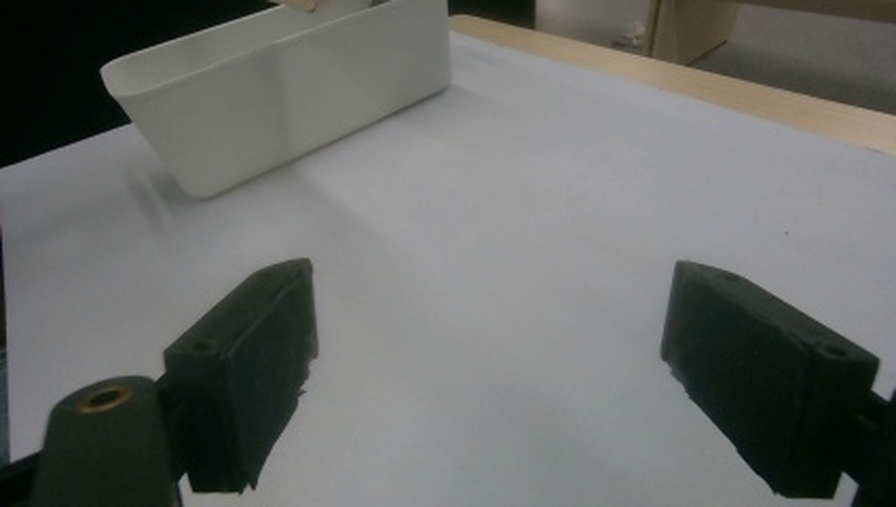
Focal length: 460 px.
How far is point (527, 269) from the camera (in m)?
0.266
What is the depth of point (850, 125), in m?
0.355
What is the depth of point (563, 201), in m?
0.305
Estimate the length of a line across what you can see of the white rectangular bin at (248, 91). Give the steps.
Real size: about 25.4 cm
Edges: (144, 133), (446, 35)
Size in the image = sqrt((446 - 144)^2 + (133 - 35)^2) = 318 px
